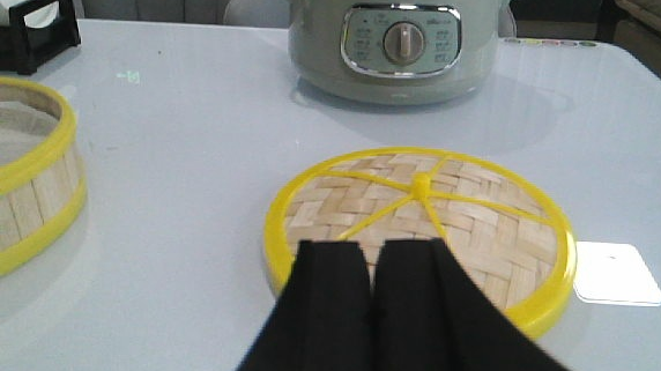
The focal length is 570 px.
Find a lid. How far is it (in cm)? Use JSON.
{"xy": [506, 234], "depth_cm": 38.2}
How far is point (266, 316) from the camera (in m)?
0.351
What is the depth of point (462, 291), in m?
0.093
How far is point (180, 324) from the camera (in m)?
0.342
